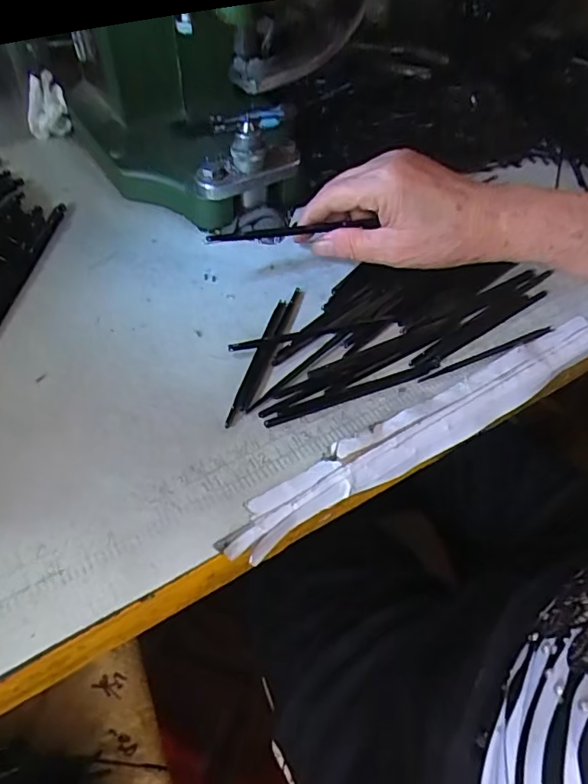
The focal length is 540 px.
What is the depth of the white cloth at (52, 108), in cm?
43.4
